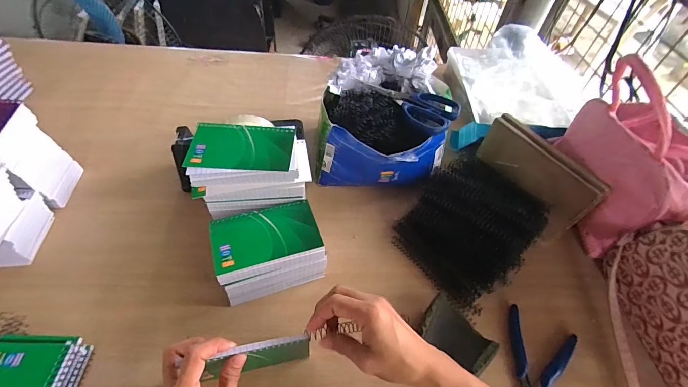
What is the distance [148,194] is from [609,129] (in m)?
0.727

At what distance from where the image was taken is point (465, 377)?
0.312 metres

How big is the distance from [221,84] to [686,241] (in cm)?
85.5

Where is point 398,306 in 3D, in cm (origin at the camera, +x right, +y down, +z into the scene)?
(7.4, 15.2, 44.7)

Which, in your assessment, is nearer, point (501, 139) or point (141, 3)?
point (501, 139)

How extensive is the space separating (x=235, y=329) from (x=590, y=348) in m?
0.465

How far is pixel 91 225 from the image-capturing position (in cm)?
50.9

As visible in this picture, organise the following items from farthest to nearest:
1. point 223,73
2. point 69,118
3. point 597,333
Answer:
point 223,73, point 69,118, point 597,333

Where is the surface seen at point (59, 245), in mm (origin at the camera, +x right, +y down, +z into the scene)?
(-422, 78, 489)

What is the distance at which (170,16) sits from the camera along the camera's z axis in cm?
213.8

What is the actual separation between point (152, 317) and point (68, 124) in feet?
1.547

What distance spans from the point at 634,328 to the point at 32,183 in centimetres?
87.9

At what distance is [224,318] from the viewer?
1.418 feet

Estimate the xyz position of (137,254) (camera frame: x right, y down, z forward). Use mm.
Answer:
(-301, 88, 482)

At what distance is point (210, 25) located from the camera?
7.154 ft

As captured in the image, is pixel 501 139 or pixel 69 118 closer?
pixel 501 139

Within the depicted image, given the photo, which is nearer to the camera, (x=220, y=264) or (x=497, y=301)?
(x=220, y=264)

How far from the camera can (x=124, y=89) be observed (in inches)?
30.18

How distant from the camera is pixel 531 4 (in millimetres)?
829

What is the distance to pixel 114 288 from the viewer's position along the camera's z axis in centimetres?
44.5

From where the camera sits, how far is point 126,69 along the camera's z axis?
81.9 centimetres

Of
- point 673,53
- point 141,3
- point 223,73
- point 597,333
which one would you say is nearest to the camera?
point 597,333

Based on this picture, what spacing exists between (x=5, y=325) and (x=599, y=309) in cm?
74.3
